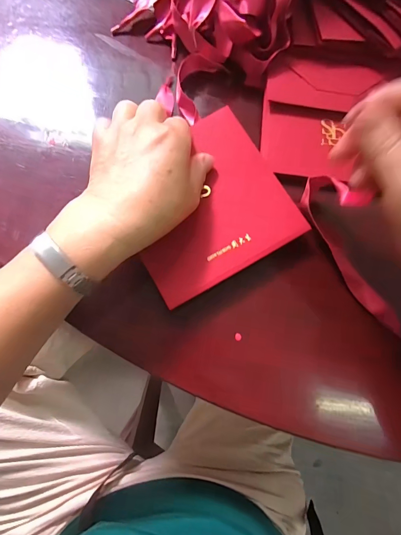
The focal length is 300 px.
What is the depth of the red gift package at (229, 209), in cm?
26.1
